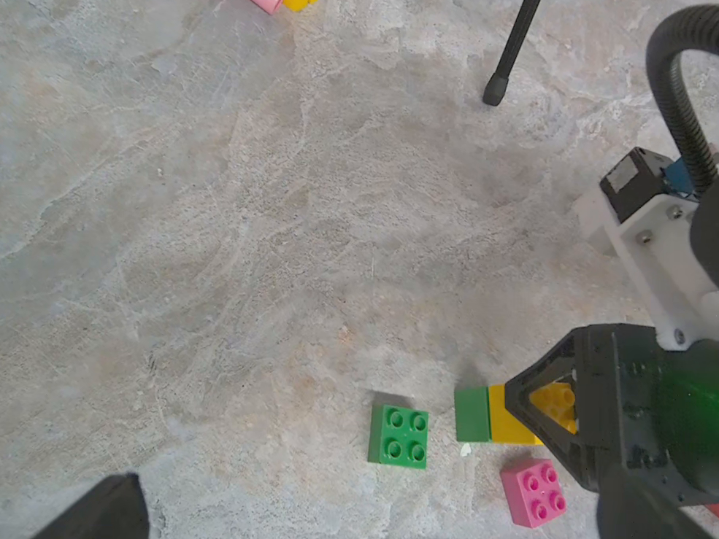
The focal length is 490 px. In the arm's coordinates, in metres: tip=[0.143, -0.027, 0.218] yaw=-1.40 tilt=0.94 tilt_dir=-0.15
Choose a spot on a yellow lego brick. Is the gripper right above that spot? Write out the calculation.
Yellow lego brick: at (506, 430)
Spot straight below the gripper: (225, 458)
Gap right in the picture ≈ 0.158 m
Gap up in the picture ≈ 0.012 m
Picture right, in the arm's axes = (cos(yaw), sin(yaw)) = (cos(-1.40), sin(-1.40)) = (0.170, -0.985)
Picture up, in the arm's axes = (-sin(yaw), cos(yaw)) = (0.985, 0.170)
Move = gap right × picture right + gap up × picture up = 0.158 × (0.170, -0.985) + 0.012 × (0.985, 0.170) = (0.039, -0.154) m
Goal = tip + move = (0.143, -0.027) + (0.039, -0.154) = (0.182, -0.181) m
Length of the move = √(0.039² + (-0.154)²) = 0.159 m
Lined up (within 0.02 m)? 0.159 ≥ 0.02, so no
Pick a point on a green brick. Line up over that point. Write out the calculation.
Green brick: at (400, 424)
Spot straight below the gripper: (225, 458)
Gap right in the picture ≈ 0.100 m
Gap up in the picture ≈ 0.016 m
Picture right, in the arm's axes = (cos(yaw), sin(yaw)) = (cos(-1.40), sin(-1.40)) = (0.170, -0.985)
Picture up, in the arm's axes = (-sin(yaw), cos(yaw)) = (0.985, 0.170)
Move = gap right × picture right + gap up × picture up = 0.100 × (0.170, -0.985) + 0.016 × (0.985, 0.170) = (0.033, -0.096) m
Goal = tip + move = (0.143, -0.027) + (0.033, -0.096) = (0.176, -0.123) m
Length of the move = √(0.033² + (-0.096)²) = 0.102 m
Already lined up (within 0.02 m)? 0.102 ≥ 0.02, so no
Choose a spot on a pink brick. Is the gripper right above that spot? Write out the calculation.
Pink brick: at (531, 481)
Spot straight below the gripper: (225, 458)
Gap right in the picture ≈ 0.197 m
Gap up in the picture ≈ -0.017 m
Picture right, in the arm's axes = (cos(yaw), sin(yaw)) = (cos(-1.40), sin(-1.40)) = (0.170, -0.985)
Picture up, in the arm's axes = (-sin(yaw), cos(yaw)) = (0.985, 0.170)
Move = gap right × picture right + gap up × picture up = 0.197 × (0.170, -0.985) + (-0.017) × (0.985, 0.170) = (0.017, -0.197) m
Goal = tip + move = (0.143, -0.027) + (0.017, -0.197) = (0.160, -0.224) m
Length of the move = √(0.017² + (-0.197)²) = 0.198 m
Lined up (within 0.02 m)? 0.198 ≥ 0.02, so no
